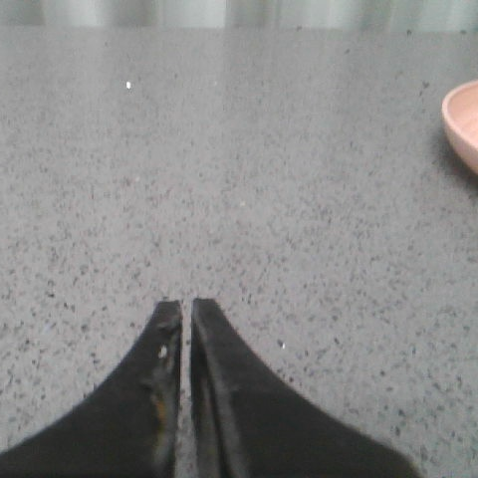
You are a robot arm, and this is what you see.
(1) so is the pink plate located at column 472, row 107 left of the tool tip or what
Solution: no
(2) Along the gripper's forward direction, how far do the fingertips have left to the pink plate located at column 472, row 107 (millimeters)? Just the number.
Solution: 239
